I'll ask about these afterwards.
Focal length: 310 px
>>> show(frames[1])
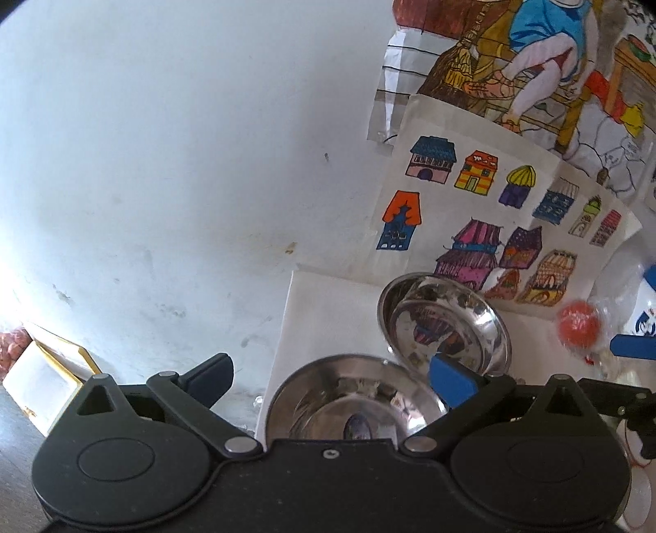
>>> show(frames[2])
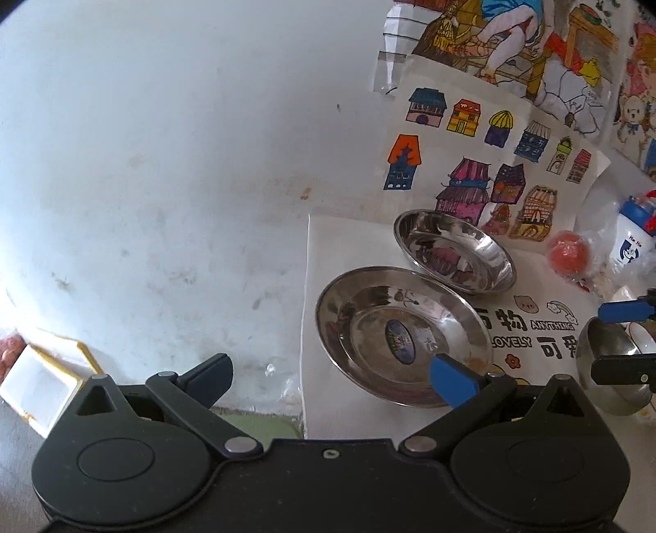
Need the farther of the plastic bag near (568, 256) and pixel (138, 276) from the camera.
pixel (138, 276)
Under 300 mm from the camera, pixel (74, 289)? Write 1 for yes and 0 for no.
0
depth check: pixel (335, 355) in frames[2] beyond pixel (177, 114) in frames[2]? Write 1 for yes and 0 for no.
0
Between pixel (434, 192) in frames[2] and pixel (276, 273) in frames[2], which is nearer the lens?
pixel (434, 192) in frames[2]
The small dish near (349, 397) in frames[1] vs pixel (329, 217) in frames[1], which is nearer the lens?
the small dish near (349, 397) in frames[1]
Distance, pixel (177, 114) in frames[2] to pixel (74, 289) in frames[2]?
~488 mm
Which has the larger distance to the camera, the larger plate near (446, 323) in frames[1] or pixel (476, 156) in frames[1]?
the larger plate near (446, 323) in frames[1]
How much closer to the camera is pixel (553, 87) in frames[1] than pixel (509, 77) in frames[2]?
73 mm
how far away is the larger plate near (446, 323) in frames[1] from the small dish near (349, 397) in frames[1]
~153 mm
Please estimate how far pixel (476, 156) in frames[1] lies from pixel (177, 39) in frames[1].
~333 mm
